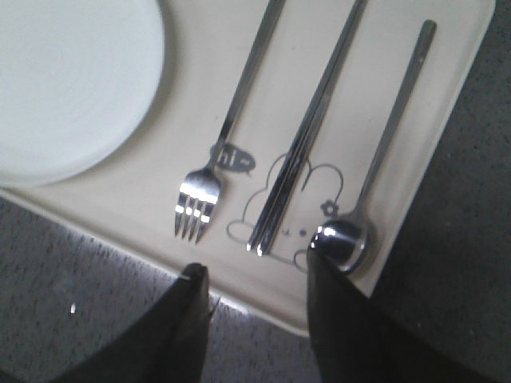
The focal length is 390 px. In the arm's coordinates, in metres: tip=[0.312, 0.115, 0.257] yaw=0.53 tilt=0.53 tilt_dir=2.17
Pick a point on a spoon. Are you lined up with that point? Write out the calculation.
Spoon: at (343, 238)
Spot straight below the gripper: (271, 267)
Error right in the picture ~ 0.045 m
Error up in the picture ~ 0.017 m
Picture right, in the arm's axes = (cos(yaw), sin(yaw)) = (cos(0.53), sin(0.53)) = (0.863, 0.506)
Picture up, in the arm's axes = (-sin(yaw), cos(yaw)) = (-0.506, 0.863)
Move = error right * picture right + error up * picture up = 0.045 * (0.863, 0.506) + 0.017 * (-0.506, 0.863) = (0.030, 0.037) m
Target = tip + move = (0.312, 0.115) + (0.030, 0.037) = (0.342, 0.152) m
Distance to move = sqrt(0.030**2 + 0.037**2) = 0.048 m
Lined up (within 0.02 m)? 0.048 >= 0.02, so no
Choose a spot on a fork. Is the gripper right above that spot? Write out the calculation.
Fork: at (201, 187)
Spot straight below the gripper: (271, 267)
Error right in the picture ~ -0.043 m
Error up in the picture ~ 0.052 m
Picture right, in the arm's axes = (cos(yaw), sin(yaw)) = (cos(0.53), sin(0.53)) = (0.863, 0.506)
Picture up, in the arm's axes = (-sin(yaw), cos(yaw)) = (-0.506, 0.863)
Move = error right * picture right + error up * picture up = -0.043 * (0.863, 0.506) + 0.052 * (-0.506, 0.863) = (-0.063, 0.023) m
Target = tip + move = (0.312, 0.115) + (-0.063, 0.023) = (0.249, 0.138) m
Distance to move = sqrt((-0.063)**2 + 0.023**2) = 0.067 m
Lined up (within 0.02 m)? 0.067 >= 0.02, so no
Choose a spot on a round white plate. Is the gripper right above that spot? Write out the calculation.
Round white plate: at (82, 60)
Spot straight below the gripper: (271, 267)
Error right in the picture ~ -0.124 m
Error up in the picture ~ 0.141 m
Picture right, in the arm's axes = (cos(yaw), sin(yaw)) = (cos(0.53), sin(0.53)) = (0.863, 0.506)
Picture up, in the arm's axes = (-sin(yaw), cos(yaw)) = (-0.506, 0.863)
Move = error right * picture right + error up * picture up = -0.124 * (0.863, 0.506) + 0.141 * (-0.506, 0.863) = (-0.178, 0.059) m
Target = tip + move = (0.312, 0.115) + (-0.178, 0.059) = (0.134, 0.174) m
Distance to move = sqrt((-0.178)**2 + 0.059**2) = 0.188 m
Lined up (within 0.02 m)? 0.188 >= 0.02, so no
